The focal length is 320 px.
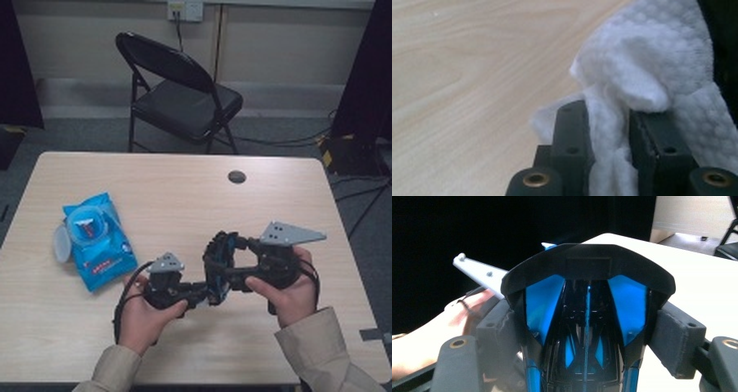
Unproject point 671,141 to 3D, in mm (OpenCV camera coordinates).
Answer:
(26, 11, 77)

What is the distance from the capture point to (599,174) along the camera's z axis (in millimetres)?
92

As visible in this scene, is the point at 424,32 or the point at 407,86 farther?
the point at 424,32

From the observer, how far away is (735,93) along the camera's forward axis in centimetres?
7.8

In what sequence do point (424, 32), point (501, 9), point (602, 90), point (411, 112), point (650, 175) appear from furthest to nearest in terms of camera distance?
point (501, 9) → point (424, 32) → point (411, 112) → point (602, 90) → point (650, 175)

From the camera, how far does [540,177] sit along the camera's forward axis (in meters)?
0.071

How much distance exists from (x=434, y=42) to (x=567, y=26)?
9.9 cm

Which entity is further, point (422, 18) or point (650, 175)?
point (422, 18)

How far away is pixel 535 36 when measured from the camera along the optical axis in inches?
8.79

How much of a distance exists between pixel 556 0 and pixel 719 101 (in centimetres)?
20.2

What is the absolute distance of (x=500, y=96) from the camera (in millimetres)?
178

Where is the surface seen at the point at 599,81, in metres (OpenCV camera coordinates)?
(0.011, -0.005, 0.105)

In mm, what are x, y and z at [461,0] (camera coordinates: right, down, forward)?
(-68, -64, 218)

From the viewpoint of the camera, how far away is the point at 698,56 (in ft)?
0.280

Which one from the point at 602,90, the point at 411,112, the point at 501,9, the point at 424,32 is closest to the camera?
the point at 602,90

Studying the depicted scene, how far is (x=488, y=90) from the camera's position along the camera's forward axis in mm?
177

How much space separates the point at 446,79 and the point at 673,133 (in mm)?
128

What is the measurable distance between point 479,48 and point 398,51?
0.043 m

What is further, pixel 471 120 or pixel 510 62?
pixel 510 62

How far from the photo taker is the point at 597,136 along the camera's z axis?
9.7 cm

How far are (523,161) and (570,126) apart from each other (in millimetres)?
75

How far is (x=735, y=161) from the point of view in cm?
8.1

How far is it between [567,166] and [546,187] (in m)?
0.010
